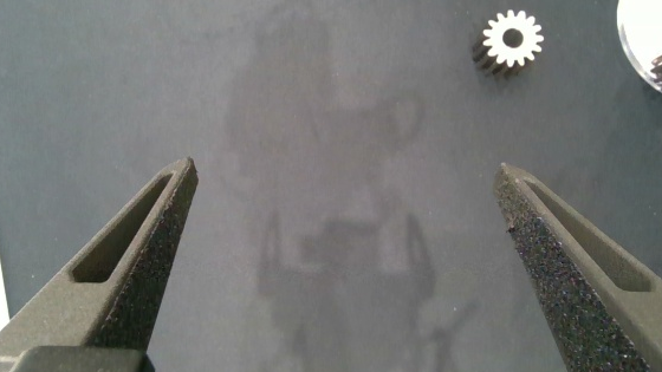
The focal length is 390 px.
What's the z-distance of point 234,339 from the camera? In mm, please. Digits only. 296
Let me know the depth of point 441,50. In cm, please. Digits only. 31
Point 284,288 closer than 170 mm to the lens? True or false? false
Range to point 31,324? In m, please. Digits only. 0.06
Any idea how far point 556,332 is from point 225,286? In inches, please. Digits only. 10
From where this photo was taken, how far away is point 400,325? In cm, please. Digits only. 29
